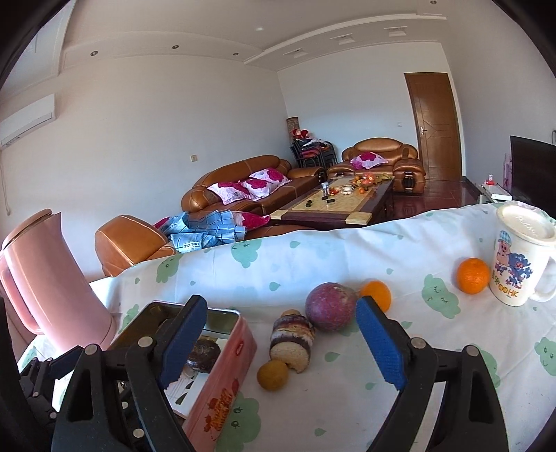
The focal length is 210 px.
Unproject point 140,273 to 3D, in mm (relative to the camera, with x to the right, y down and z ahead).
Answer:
(-241, 58, 310)

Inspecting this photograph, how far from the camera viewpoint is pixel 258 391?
0.524 feet

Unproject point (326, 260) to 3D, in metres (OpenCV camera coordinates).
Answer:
(0.056, 0.025, 0.257)

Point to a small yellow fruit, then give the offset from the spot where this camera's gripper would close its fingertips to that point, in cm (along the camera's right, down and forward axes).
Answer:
[273, 374], offset (-0.7, 7.8, 2.6)

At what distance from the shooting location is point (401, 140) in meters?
3.178

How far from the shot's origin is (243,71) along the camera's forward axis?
9.907 feet

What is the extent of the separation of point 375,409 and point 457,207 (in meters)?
3.077

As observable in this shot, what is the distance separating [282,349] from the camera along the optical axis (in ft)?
0.554

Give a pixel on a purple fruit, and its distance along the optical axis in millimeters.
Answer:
[330, 306], 187 millimeters

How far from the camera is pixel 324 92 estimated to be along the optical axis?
347.8 centimetres

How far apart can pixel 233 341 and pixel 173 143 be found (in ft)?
9.302

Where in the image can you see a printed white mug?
[520, 257]

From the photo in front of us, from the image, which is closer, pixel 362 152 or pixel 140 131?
pixel 140 131

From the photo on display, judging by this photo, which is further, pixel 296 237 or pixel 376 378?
pixel 296 237

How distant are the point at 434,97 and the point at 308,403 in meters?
4.527

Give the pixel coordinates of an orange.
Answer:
(473, 275)

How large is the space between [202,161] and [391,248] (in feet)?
9.648

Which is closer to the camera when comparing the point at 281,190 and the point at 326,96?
the point at 281,190

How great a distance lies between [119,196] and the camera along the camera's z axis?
6.024 ft

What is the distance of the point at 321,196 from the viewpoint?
6.042 feet

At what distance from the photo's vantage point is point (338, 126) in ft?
12.126
